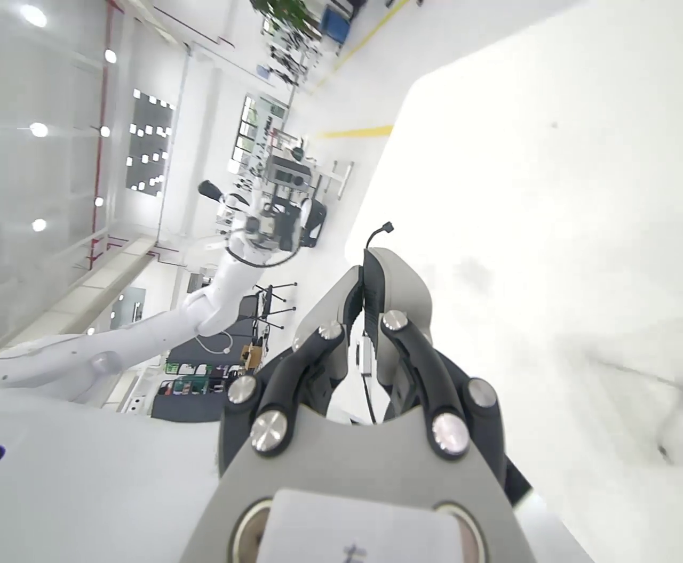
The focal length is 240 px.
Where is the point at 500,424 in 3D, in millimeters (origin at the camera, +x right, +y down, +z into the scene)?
(37, 43, 64)

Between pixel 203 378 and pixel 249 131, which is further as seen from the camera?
pixel 249 131

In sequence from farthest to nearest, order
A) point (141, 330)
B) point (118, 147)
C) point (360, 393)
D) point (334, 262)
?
1. point (118, 147)
2. point (334, 262)
3. point (360, 393)
4. point (141, 330)

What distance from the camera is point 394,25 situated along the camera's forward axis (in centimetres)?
261.6

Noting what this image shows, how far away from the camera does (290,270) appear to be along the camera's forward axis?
4407 mm

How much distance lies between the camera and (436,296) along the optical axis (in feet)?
1.482

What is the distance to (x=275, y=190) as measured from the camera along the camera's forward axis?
38.6cm

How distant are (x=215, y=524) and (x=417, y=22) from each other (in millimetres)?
3174

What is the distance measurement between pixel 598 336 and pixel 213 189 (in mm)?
3337

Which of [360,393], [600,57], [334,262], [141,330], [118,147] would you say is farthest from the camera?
[118,147]

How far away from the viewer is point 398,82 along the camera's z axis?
228.8 cm

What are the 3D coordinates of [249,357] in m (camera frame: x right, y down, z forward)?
(-2.239, 1.879, 4.734)

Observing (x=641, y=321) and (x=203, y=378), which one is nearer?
(x=641, y=321)

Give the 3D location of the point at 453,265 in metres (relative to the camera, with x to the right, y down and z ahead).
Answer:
(0.167, 0.003, 0.434)

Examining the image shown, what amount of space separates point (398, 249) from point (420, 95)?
1.432 ft

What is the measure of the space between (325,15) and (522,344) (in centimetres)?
571.5

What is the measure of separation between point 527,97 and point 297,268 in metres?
3.927

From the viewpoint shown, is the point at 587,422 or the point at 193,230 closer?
the point at 587,422

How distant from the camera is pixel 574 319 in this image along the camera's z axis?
27.0cm

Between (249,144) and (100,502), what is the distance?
26.465 ft

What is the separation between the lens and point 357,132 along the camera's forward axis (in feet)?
9.719

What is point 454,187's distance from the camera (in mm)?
473

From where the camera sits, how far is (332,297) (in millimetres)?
103
